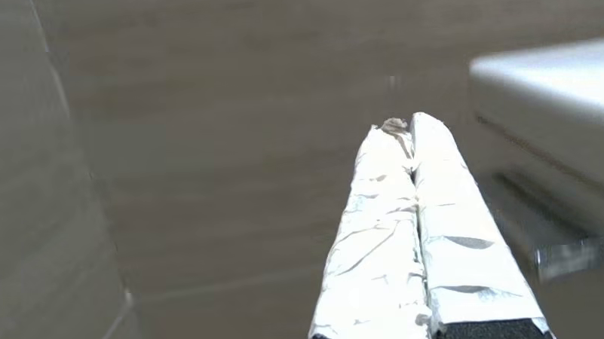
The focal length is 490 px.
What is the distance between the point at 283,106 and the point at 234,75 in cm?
4.3

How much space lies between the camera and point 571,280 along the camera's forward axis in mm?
174

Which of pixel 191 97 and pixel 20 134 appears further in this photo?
pixel 191 97

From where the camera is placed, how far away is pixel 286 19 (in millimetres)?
358

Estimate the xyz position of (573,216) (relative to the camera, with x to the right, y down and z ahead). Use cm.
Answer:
(10.0, 1.7, 17.0)

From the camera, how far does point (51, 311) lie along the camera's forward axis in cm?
32.3

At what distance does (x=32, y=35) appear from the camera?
35.6 cm

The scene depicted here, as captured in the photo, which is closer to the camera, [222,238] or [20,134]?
[20,134]

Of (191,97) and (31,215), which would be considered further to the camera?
(191,97)

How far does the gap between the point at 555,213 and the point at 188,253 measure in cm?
30.7

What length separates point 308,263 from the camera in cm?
41.6

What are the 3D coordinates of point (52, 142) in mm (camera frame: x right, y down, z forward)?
(-170, -19, 358)

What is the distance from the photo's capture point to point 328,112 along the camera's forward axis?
378 millimetres

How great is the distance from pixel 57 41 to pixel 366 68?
22.3 centimetres

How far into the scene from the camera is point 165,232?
410 mm

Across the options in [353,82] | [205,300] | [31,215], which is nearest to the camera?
[31,215]

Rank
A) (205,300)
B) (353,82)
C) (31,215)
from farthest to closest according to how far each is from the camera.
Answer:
1. (205,300)
2. (353,82)
3. (31,215)

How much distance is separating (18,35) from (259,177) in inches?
7.31

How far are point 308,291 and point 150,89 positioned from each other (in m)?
0.207

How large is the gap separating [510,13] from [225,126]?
0.234 m

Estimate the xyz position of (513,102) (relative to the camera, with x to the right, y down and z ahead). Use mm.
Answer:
(93, -29, 206)

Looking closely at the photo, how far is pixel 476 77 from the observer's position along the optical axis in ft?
0.816

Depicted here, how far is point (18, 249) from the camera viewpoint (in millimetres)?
302
